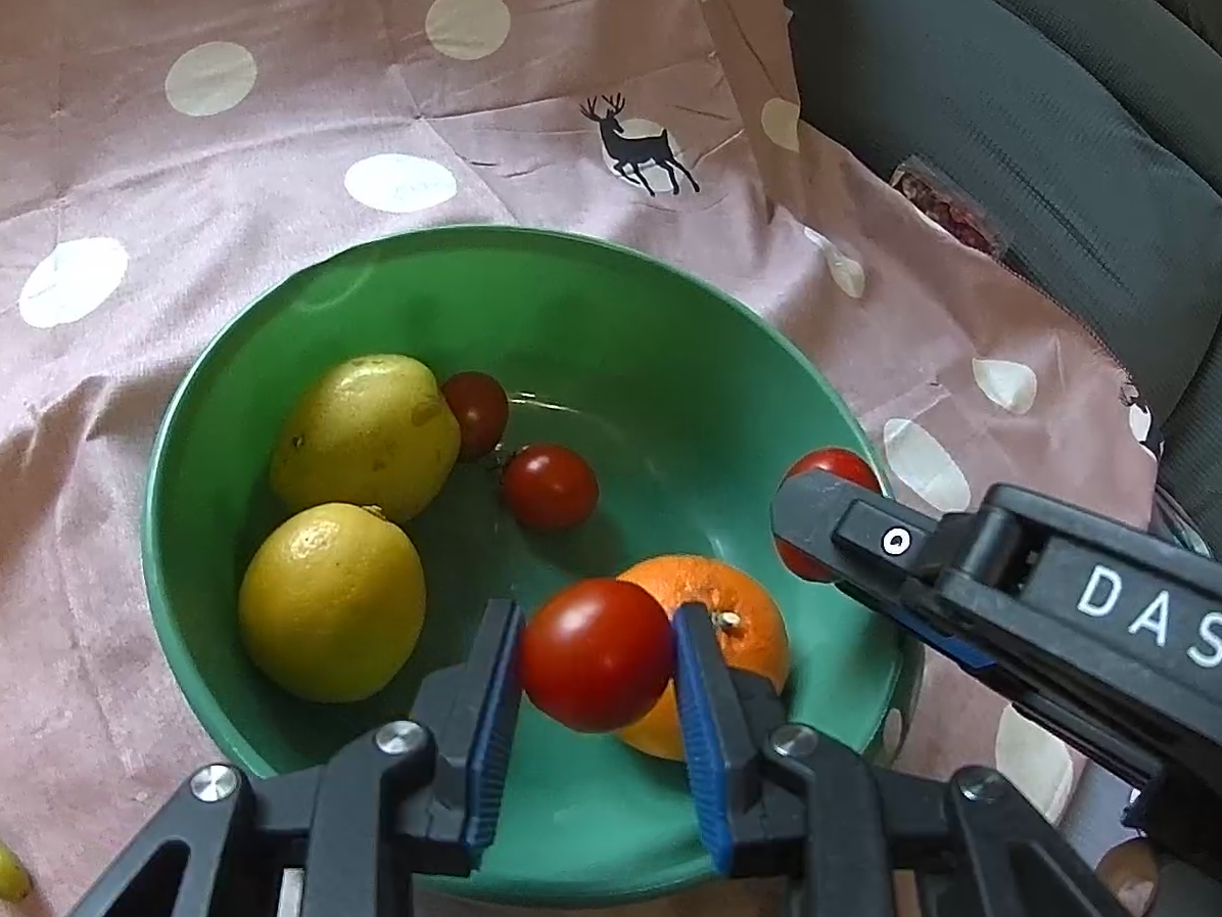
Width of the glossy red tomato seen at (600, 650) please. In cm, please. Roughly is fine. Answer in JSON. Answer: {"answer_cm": 3}
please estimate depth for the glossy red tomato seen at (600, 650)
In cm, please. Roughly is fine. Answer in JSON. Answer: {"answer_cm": 10}
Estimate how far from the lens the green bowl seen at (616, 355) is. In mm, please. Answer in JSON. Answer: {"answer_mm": 236}
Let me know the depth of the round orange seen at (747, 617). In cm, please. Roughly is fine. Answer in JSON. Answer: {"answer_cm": 17}
